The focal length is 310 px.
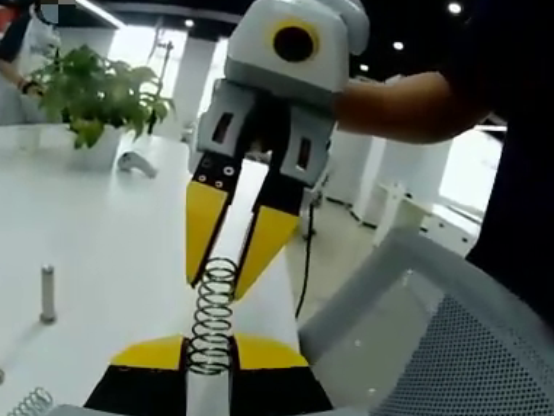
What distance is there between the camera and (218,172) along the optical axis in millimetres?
148

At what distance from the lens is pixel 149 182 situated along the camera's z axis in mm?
735

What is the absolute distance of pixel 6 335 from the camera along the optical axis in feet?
0.53

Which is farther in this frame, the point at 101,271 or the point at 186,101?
the point at 186,101

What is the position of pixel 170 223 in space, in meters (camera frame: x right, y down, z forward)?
(-0.189, 0.028, 0.526)

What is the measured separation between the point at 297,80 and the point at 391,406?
0.26 metres

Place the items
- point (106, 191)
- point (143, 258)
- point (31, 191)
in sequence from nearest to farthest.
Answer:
1. point (143, 258)
2. point (31, 191)
3. point (106, 191)

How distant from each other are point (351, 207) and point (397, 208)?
172.6 cm

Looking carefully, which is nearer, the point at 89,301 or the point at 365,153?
the point at 89,301

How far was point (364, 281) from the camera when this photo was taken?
320 millimetres

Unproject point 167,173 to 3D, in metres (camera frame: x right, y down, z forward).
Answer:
(-0.333, -0.105, 0.896)

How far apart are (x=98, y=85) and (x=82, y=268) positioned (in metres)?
0.57

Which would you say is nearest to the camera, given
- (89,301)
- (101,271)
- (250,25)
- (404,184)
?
(250,25)

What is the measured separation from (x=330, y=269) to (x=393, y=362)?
8.537 ft

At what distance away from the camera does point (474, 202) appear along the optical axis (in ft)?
11.82

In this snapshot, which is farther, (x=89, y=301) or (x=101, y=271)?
(x=101, y=271)

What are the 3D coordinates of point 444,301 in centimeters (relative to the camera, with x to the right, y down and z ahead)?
(15.3, 8.3, 23.8)

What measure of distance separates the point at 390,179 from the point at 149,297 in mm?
4985

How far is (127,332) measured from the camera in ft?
0.78

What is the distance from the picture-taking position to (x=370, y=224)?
4.75m

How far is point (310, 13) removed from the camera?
14.3cm

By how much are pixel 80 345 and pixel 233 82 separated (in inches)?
9.29

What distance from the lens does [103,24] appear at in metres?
4.10
